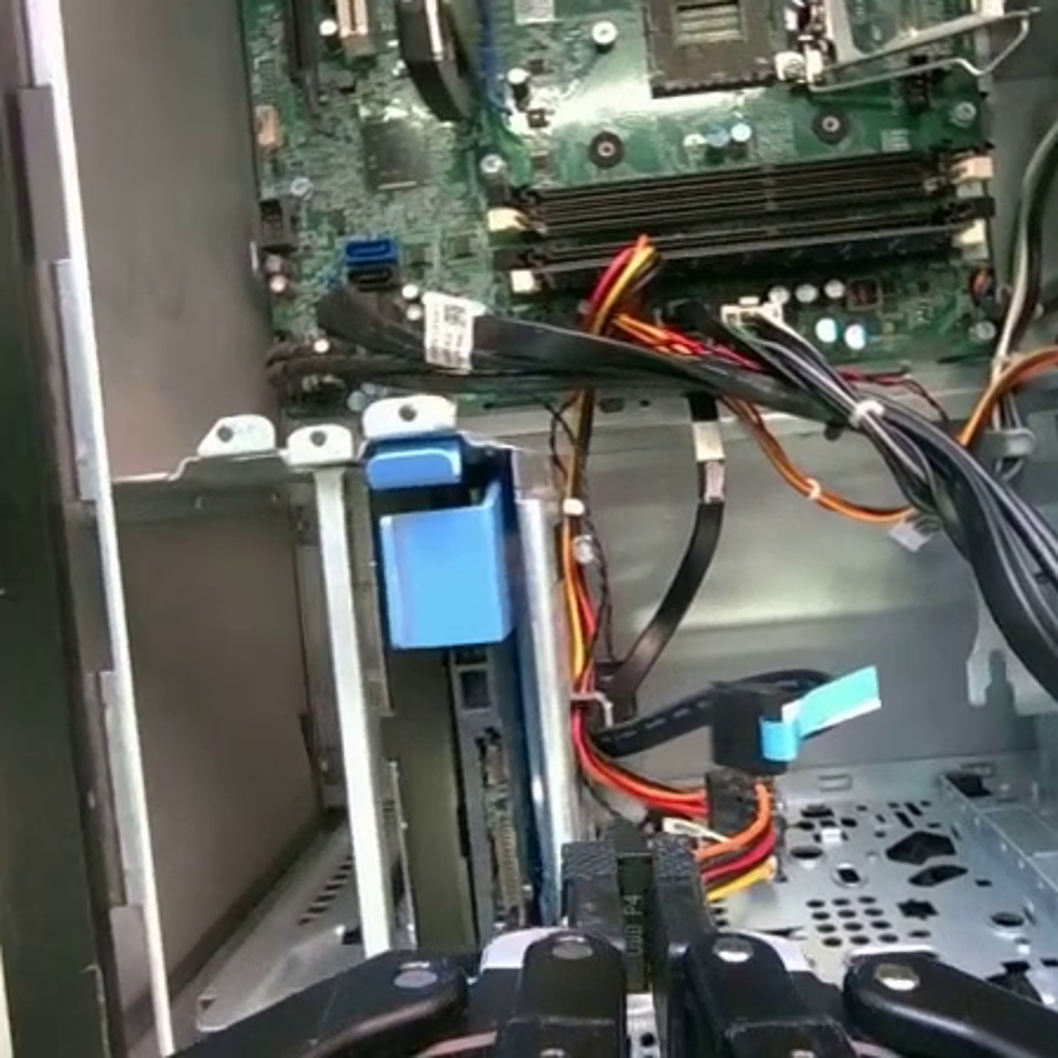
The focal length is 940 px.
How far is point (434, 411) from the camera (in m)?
0.177
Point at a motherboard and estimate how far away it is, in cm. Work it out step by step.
Position in the image: (491, 104)
Opposite edges: (255, 144), (983, 144)
Apparent span = 983 - 255 = 728 px
Physical span ≈ 24.1 cm
Depth = focal length × physical span / apparent span = 940 × 24.1 / 728 = 31.1 cm
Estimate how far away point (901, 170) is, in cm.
30.2
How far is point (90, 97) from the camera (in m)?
0.219
